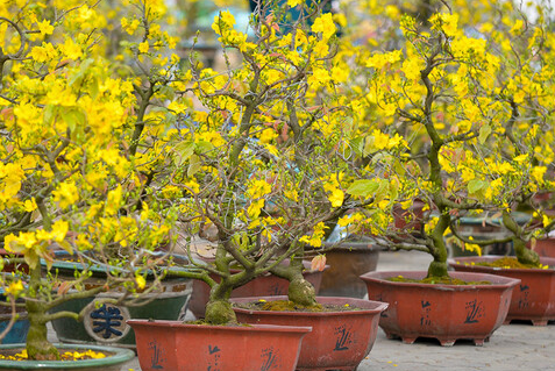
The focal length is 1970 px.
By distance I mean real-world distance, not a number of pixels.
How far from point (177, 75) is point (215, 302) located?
1.89 m

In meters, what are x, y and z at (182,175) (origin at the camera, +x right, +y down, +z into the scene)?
(-0.52, -0.06, 10.68)

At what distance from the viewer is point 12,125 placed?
8701mm

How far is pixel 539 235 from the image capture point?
1577 centimetres

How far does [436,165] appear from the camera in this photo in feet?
48.1

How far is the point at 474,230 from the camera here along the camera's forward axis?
2519 cm

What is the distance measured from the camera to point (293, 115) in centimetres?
1219

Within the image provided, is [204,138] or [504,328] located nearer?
[204,138]

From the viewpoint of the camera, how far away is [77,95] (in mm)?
7448

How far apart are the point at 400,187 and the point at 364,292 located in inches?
255

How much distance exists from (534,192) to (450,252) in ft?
36.6

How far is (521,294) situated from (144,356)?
7.13 metres

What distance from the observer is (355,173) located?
1119 cm

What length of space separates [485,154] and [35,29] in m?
5.47

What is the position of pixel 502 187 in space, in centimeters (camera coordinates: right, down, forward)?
(158, 2, 1382)

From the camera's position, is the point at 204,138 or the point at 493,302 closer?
the point at 204,138

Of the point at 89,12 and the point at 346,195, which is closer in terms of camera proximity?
the point at 89,12

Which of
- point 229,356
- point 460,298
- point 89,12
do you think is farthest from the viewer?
point 460,298

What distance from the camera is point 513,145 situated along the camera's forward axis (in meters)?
16.3

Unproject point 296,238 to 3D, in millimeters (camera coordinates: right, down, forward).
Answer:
(97, 280, 10279)

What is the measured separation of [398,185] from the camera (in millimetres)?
11507

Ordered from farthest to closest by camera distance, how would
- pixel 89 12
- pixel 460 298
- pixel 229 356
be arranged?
pixel 460 298 → pixel 229 356 → pixel 89 12

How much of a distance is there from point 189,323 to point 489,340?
5605 millimetres
